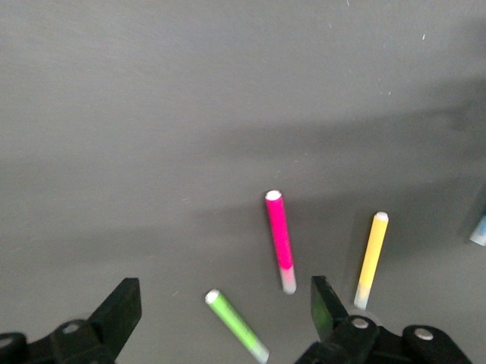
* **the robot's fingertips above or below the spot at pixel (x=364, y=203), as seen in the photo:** below
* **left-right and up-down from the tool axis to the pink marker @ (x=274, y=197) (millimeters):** right: 41, up: 36
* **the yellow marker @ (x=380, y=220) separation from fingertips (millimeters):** 234
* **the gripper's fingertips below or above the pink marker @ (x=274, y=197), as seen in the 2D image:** below
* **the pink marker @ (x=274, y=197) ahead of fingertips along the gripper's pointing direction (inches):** 6.0
